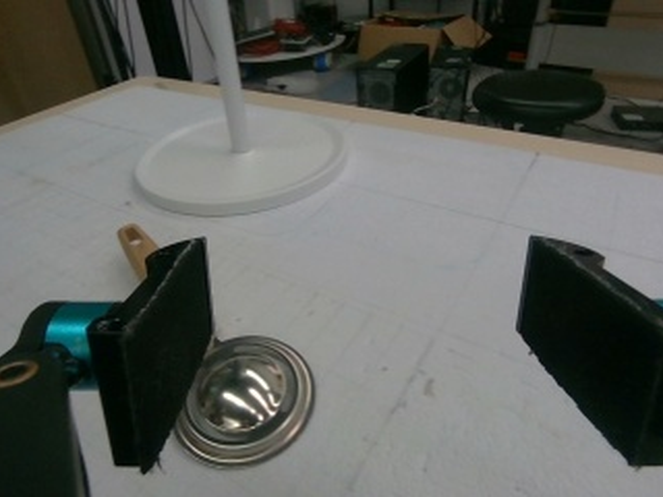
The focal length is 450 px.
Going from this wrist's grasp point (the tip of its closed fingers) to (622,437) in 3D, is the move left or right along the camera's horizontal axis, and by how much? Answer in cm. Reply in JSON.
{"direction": "right", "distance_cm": 4.0}

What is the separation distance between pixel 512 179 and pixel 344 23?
3498 millimetres

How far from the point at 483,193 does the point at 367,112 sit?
217 millimetres

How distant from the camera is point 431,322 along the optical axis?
266mm

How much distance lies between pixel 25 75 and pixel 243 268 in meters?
1.91

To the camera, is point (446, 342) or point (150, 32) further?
point (150, 32)

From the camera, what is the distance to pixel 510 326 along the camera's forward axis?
26.2cm

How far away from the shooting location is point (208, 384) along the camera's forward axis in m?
0.23

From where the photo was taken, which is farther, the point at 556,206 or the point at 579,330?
the point at 556,206

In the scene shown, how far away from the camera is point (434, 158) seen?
1.422 feet

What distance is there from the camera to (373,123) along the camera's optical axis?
51.6 cm

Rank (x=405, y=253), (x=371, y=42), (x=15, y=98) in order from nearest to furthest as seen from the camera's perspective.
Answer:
(x=405, y=253)
(x=15, y=98)
(x=371, y=42)

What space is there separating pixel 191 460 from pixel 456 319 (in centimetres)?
16.2

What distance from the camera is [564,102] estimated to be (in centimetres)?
108.3

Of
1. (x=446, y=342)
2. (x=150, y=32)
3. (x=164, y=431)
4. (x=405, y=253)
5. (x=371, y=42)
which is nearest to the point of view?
(x=164, y=431)

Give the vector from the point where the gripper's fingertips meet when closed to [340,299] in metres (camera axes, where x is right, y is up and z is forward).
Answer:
(0.000, -0.026, 0.173)

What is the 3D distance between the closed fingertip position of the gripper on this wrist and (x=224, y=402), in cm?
14.8

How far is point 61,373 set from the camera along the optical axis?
60 mm

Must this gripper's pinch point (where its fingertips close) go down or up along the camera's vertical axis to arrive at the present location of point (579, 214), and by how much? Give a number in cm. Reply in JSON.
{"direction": "up", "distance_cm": 3.2}

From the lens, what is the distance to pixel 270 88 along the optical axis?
113.77 inches

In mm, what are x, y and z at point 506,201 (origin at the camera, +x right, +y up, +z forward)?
(141, 38, 367)

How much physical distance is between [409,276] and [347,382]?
0.09 m

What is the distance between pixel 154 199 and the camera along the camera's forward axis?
0.39 metres

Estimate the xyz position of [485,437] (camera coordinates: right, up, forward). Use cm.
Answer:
(7.1, -8.7, 20.8)

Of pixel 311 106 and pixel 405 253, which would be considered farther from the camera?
pixel 311 106

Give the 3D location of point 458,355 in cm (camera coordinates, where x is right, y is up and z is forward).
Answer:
(6.9, -5.8, 24.6)

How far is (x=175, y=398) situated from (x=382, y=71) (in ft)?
6.03
